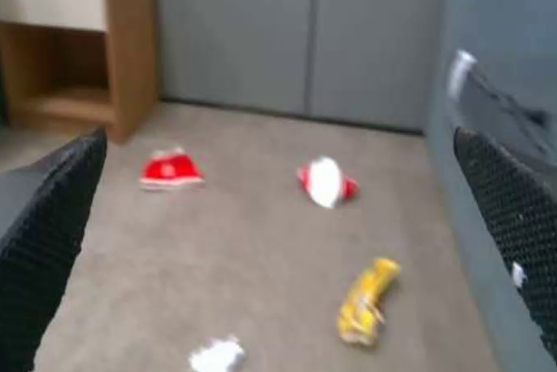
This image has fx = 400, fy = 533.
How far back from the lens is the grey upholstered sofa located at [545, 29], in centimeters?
95.5cm
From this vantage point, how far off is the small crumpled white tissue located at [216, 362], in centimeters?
64.2cm
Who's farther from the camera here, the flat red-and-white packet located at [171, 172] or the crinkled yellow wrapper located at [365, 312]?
The flat red-and-white packet
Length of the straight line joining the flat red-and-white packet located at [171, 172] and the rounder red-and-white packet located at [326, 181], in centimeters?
41.0cm
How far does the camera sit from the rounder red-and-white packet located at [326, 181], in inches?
40.8in
